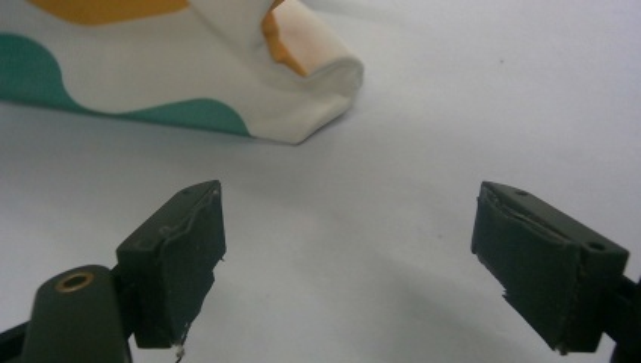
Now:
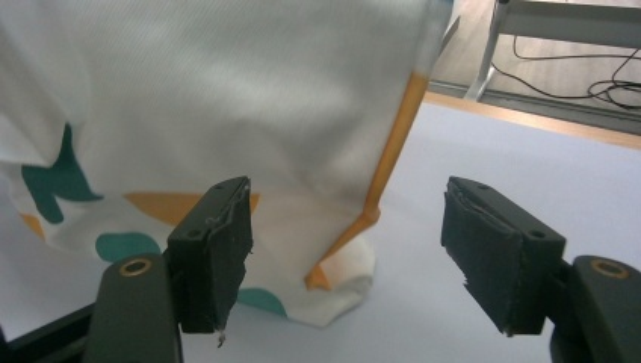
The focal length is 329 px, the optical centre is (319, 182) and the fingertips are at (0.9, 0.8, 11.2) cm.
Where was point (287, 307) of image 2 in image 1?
[248, 121]
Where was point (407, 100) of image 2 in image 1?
out of view
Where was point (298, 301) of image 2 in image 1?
[262, 112]
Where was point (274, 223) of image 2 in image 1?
out of view
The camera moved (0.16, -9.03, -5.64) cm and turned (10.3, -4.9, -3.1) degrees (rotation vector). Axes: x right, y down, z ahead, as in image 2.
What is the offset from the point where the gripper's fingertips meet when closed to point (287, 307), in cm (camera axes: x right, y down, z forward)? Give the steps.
Match in image 1: (248, 121)
Lens distortion: small
With the camera's turn undone = (248, 121) rotated by (-10.3, 4.9, 3.1) degrees = (280, 178)
Disparity in y = 178 − 307 = -129 px
Pixels from centre = 178 − 182 = -4 px
Depth = (focal length × move down − pixels from centre × move ahead) / disparity = (329 × (-9.03) − (-4) × (-5.64)) / (-129) = (-2970.87 − 22.56) / (-129) = -2993.43 / (-129) = 23.2 cm
Right of the camera = (x − centre x) × depth / focal length = (287 − 319) × 23.2 / 329 = -2.3 cm
Down from the camera = (y − centre y) × depth / focal length = (307 − 182) × 23.2 / 329 = 8.8 cm
From the fingertips = (right, down, depth) − fingertips = (-2.3, 8.8, 23.2) − (0.9, 0.8, 11.2) = (-3.2, 8.0, 12.0) cm
Between the fingers? no
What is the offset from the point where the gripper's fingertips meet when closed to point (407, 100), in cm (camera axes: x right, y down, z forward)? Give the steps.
Match in image 1: out of view, so can't triangulate
Depth ≈ 13.9 cm
Right of the camera = (x − centre x) × depth / focal length = (407 − 319) × 13.9 / 329 = 3.7 cm
Down from the camera = (y − centre y) × depth / focal length = (100 − 182) × 13.9 / 329 = -3.5 cm
From the fingertips = (right, down, depth) − fingertips = (3.7, -3.5, 13.9) − (0.9, 0.8, 11.2) = (2.8, -4.3, 2.7) cm
Between the fingers? no
